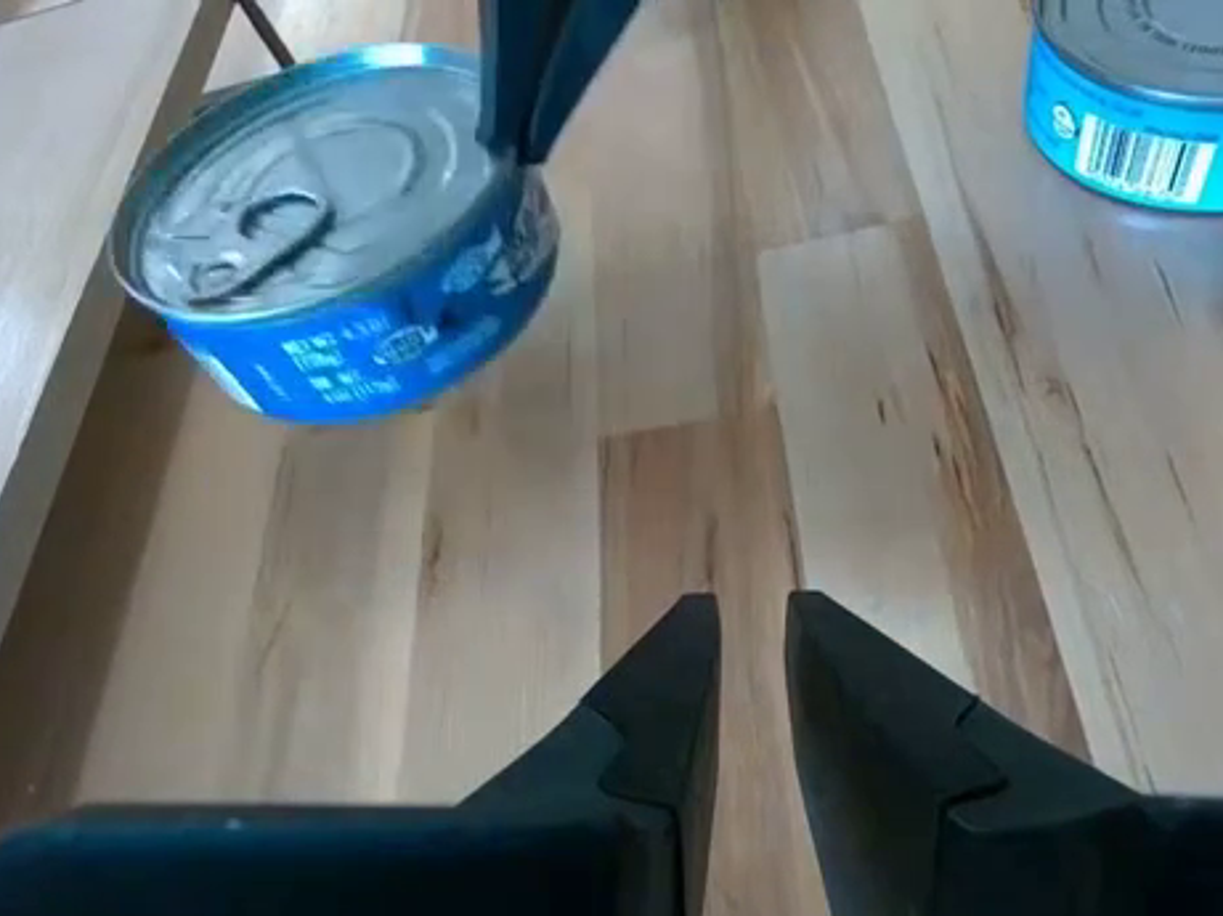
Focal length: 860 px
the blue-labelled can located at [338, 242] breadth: 6.6 cm.
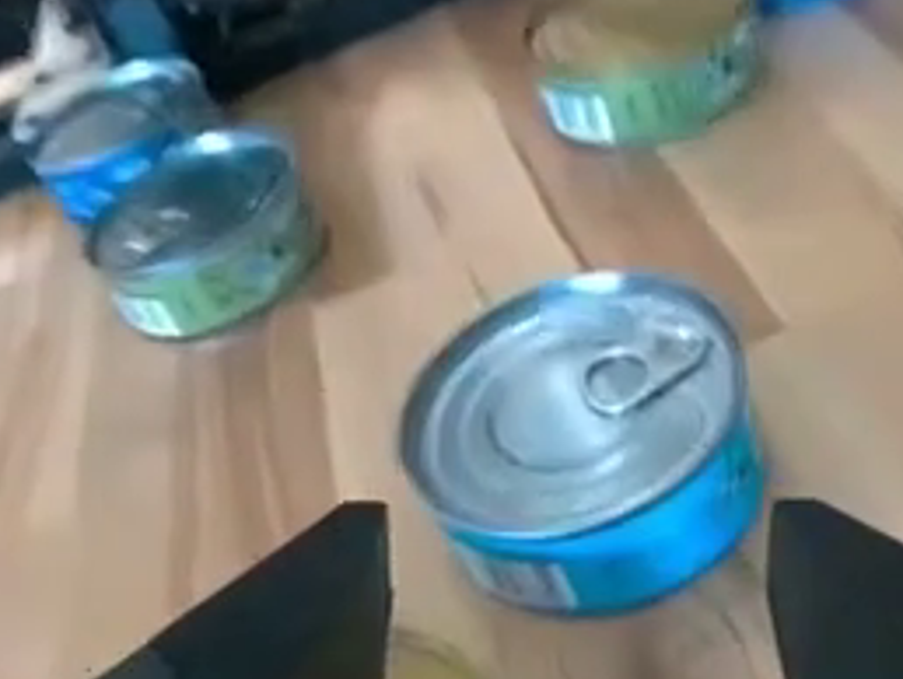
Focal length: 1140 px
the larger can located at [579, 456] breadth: 7.7 cm.
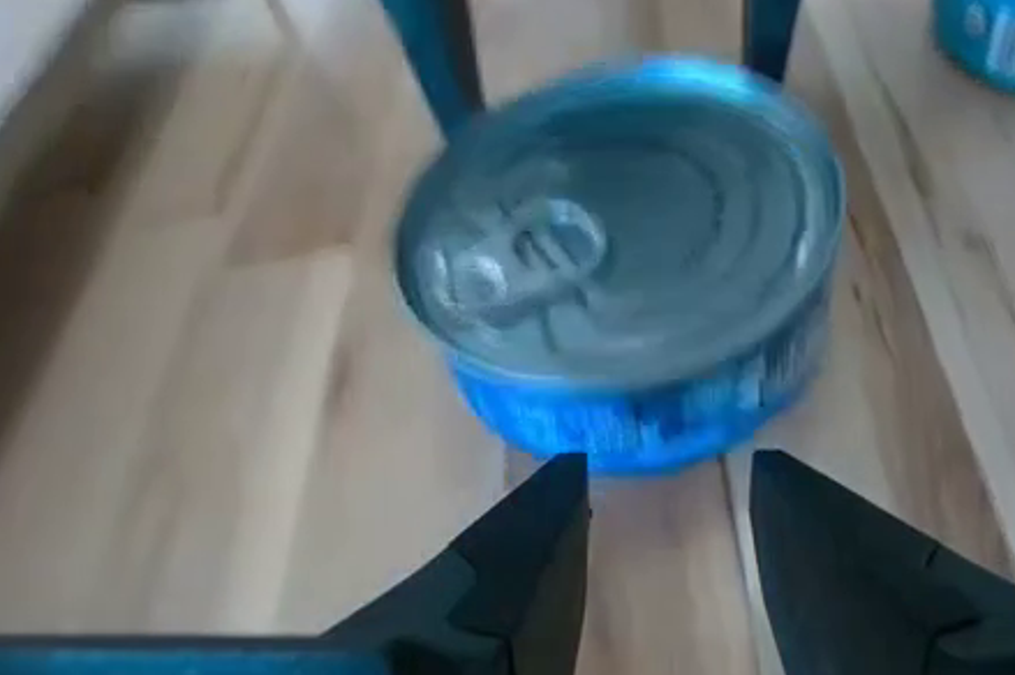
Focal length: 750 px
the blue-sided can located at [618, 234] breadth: 7.8 cm.
